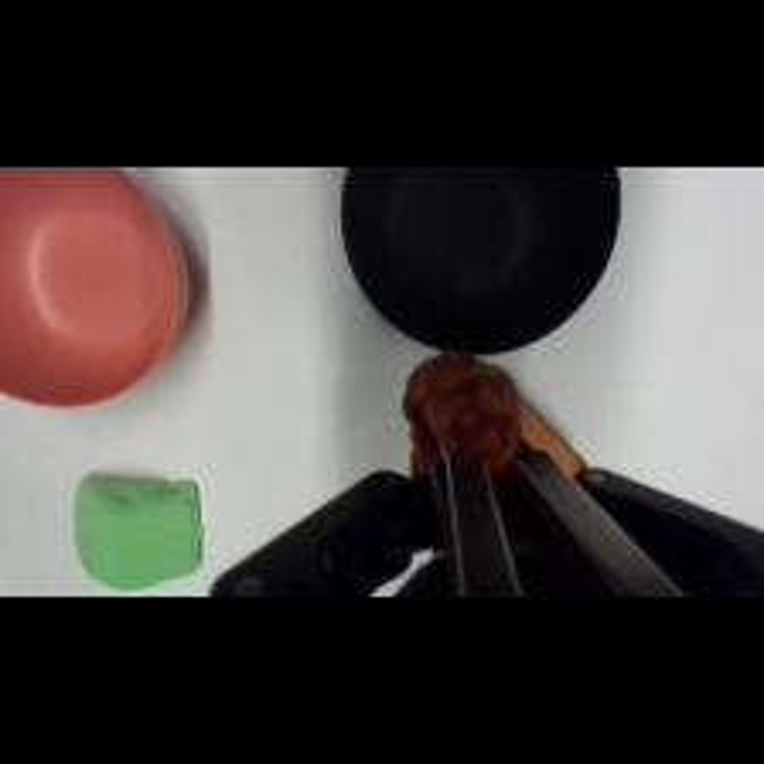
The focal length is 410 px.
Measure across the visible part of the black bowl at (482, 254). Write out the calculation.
Physical size ≈ 17.2 cm
Edge pixels: (349, 260), (608, 260)
Apparent size = 608 - 349 = 259 px
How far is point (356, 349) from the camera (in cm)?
34.1
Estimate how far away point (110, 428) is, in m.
0.351
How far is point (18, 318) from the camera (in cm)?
31.5
